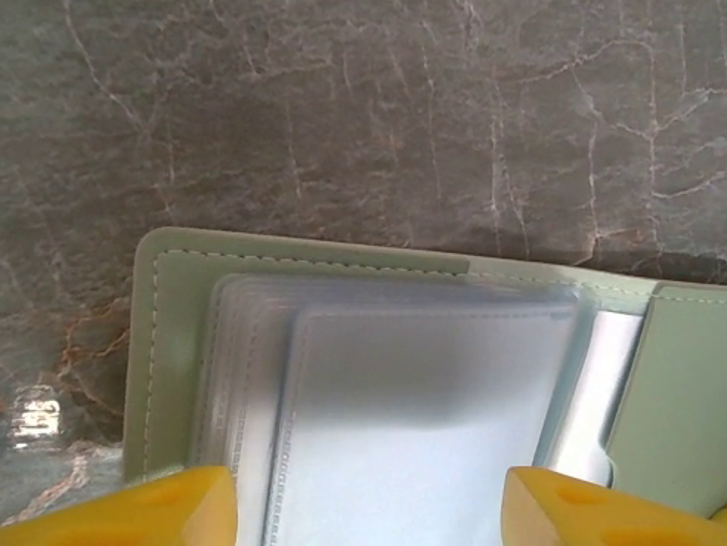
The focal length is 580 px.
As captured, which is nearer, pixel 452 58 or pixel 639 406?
pixel 452 58

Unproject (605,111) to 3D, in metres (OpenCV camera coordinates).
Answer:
(0.046, -0.031, 0.111)

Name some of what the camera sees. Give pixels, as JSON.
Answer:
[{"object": "clear sleeves", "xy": [413, 410]}]

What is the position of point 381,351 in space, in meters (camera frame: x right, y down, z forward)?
(0.003, 0.014, 0.101)

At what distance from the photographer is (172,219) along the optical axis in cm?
9.3

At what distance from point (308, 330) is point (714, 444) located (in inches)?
4.50

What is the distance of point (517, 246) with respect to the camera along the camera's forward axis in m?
0.114

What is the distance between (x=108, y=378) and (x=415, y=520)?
0.063m

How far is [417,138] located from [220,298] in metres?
0.043

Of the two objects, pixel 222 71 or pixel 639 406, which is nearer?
pixel 222 71

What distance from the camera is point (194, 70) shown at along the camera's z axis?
0.285 feet

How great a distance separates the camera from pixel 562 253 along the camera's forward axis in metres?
0.118

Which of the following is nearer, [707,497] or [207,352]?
[207,352]

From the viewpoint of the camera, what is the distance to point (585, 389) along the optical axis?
0.122 metres

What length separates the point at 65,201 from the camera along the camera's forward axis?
87mm

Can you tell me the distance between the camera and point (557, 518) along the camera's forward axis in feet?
0.235

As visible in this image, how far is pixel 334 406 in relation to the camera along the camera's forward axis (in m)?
0.100
